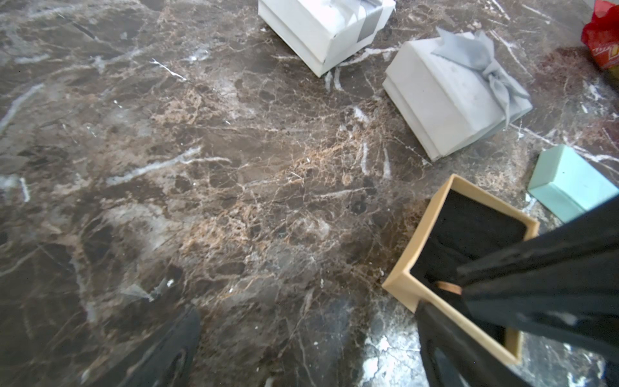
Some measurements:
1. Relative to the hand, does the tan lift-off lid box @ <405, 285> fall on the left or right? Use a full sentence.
In the photo, the tan lift-off lid box @ <405, 285> is found to the right of the gripper.
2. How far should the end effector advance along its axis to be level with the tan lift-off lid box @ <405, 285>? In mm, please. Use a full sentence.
To be level with the tan lift-off lid box @ <405, 285>, the gripper must still advance 10 millimetres.
